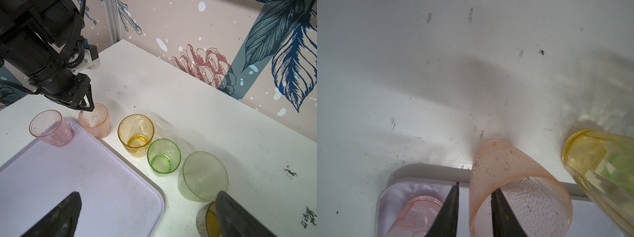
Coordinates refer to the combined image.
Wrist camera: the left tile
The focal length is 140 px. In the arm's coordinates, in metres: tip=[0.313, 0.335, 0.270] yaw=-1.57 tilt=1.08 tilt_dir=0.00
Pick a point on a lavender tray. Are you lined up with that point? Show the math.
Lavender tray: at (59, 179)
Going straight down, the gripper lands at: (147, 214)
Gap right in the image ≈ -0.217 m
Gap up in the image ≈ 0.069 m
Image right, in the arm's axes = (cos(yaw), sin(yaw)) = (cos(-1.57), sin(-1.57)) = (0.001, -1.000)
Image up, in the arm's axes = (-sin(yaw), cos(yaw)) = (1.000, 0.001)
Move = gap right × image right + gap up × image up = -0.217 × (0.001, -1.000) + 0.069 × (1.000, 0.001) = (0.069, 0.217) m
Target = tip + move = (0.313, 0.335) + (0.069, 0.217) = (0.382, 0.552) m
Distance to move = √(0.069² + 0.217²) = 0.228 m
Lined up (within 0.02 m)? 0.228 ≥ 0.02, so no
